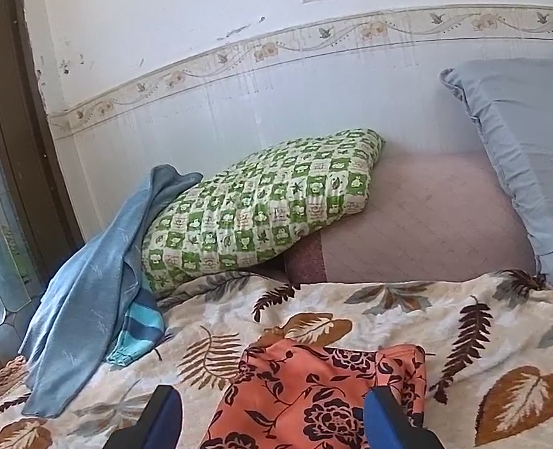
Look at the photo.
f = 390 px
Input: camera to the point at 111,335 distance pls
Give it in centimetres. Number only.
Output: 70.4
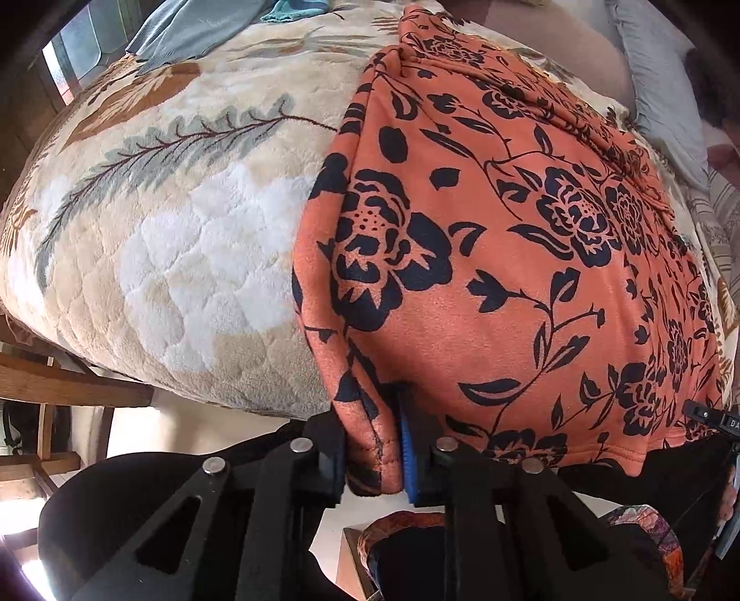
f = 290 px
Input: camera to the point at 497,100 distance pls
Give it in centimetres. Number only.
Output: 15.6
